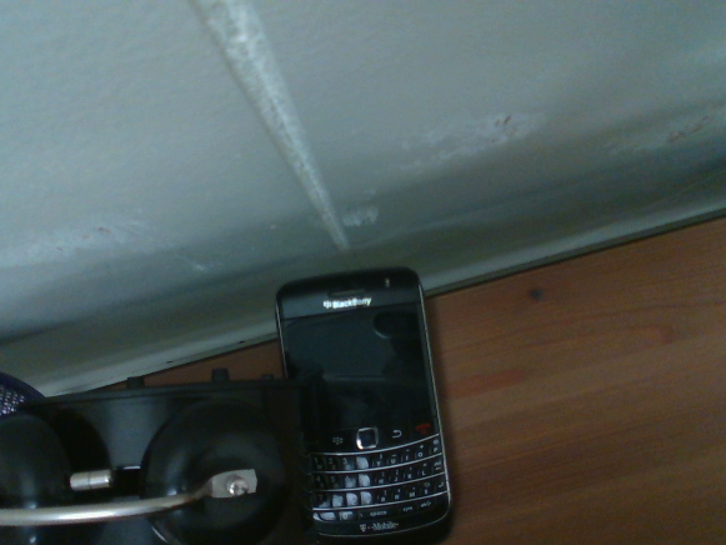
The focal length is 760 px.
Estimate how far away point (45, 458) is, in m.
0.20
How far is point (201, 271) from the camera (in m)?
0.27
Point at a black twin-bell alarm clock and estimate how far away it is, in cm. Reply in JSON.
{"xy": [140, 480], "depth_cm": 19.5}
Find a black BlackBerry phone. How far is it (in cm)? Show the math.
Pixel: (364, 405)
Edge pixels: (345, 276), (383, 538)
Size in the image = √((383 - 345)² + (538 - 276)²) = 265 px
True size ≈ 10.0 cm
Depth = focal length × true size / size in the image = 760 × 10.0 / 265 = 28.7 cm
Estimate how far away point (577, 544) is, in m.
0.29
